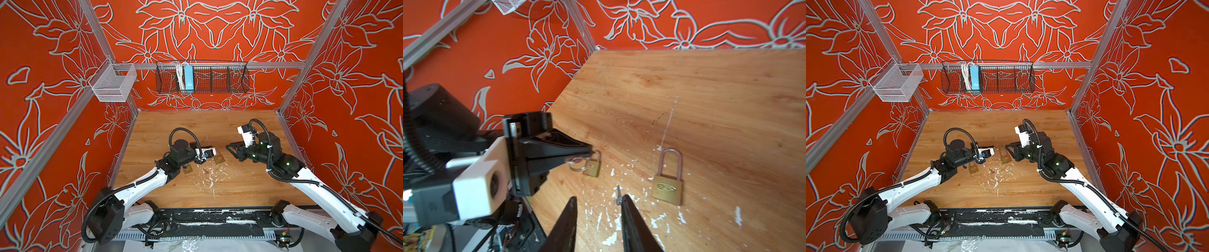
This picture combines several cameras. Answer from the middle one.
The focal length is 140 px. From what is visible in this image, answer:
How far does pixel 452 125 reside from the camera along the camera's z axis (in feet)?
0.550

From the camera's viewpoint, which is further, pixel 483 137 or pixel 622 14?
pixel 622 14

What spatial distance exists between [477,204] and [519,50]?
2.211 feet

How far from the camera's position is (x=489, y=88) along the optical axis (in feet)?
1.910

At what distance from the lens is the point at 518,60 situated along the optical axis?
0.623 metres

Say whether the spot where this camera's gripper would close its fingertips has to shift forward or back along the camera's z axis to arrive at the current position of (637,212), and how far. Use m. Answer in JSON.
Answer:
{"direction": "back", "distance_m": 0.018}

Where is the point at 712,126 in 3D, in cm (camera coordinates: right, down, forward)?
(27.4, 1.2, 34.0)

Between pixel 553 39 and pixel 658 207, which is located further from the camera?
pixel 553 39

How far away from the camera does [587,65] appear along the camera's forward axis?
2.540ft

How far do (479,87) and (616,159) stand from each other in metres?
0.589

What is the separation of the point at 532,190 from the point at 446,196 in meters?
0.093

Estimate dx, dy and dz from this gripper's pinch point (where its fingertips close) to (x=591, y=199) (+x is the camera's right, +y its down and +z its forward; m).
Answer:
(-0.021, 0.148, 0.287)

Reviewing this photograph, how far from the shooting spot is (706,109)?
368mm

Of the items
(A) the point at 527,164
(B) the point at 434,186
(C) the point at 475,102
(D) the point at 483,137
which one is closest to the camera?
(B) the point at 434,186

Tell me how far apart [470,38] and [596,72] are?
48.7 centimetres

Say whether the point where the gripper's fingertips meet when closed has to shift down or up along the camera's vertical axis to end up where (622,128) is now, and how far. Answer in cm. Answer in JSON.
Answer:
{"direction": "up", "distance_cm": 3.0}

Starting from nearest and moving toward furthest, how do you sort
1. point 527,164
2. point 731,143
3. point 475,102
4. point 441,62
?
point 527,164, point 731,143, point 441,62, point 475,102

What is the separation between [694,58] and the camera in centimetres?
47.2

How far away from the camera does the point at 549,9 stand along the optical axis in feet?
2.143

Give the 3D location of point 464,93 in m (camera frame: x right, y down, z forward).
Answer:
(-0.511, -0.101, 0.532)

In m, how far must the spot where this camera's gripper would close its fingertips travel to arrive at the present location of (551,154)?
0.099

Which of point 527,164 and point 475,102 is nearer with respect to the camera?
point 527,164

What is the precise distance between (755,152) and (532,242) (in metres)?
0.576

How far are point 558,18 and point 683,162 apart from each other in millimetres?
777

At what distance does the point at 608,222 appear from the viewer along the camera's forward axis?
1.099 feet

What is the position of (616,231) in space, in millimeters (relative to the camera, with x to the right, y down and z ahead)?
(39, 232, 318)

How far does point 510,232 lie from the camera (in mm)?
436
